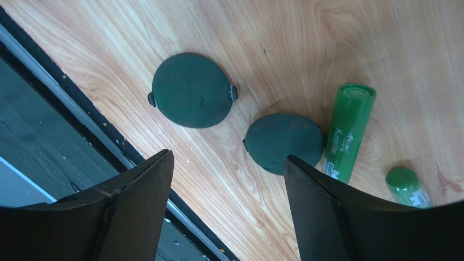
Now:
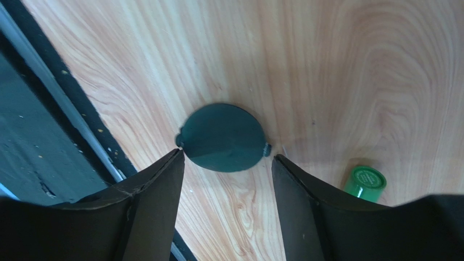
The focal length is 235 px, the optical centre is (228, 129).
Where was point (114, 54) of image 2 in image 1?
[84, 40]
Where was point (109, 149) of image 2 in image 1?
[117, 141]
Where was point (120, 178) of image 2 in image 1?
[132, 167]
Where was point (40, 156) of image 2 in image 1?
[64, 157]
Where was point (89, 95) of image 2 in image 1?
[80, 87]
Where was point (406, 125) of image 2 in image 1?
[355, 22]
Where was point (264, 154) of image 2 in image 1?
[233, 98]
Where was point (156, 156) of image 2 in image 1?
[147, 132]
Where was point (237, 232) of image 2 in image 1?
[245, 198]
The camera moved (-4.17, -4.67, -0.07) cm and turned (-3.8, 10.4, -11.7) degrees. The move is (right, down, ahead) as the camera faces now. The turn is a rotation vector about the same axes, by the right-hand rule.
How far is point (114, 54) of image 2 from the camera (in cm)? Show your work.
Same point in image 1: (84, 40)
Lens distortion: small
Corrected for the turn = (84, 40) rotated by (3.8, -10.4, 11.7) degrees = (39, -30)
Shift in y = -30 - 54 = -84 px
Pixels from centre = -30 - 129 = -159 px
Depth = (focal length · move down - pixels from centre · move ahead) / shift = (235 · (-4.67) - (-159) · (-0.07)) / (-84) = (-1097.45 - 11.13) / (-84) = -1108.58 / (-84) = 13.2 cm
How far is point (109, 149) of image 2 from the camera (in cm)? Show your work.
Same point in image 1: (117, 141)
Lens distortion: small
Corrected for the turn = (117, 141) rotated by (3.8, -10.4, 11.7) degrees = (61, 96)
Shift in y = 96 - 149 = -53 px
Pixels from centre = 96 - 129 = -33 px
Depth = (focal length · move down - pixels from centre · move ahead) / shift = (235 · (-4.67) - (-33) · (-0.07)) / (-53) = (-1097.45 - 2.31) / (-53) = -1099.76 / (-53) = 20.8 cm
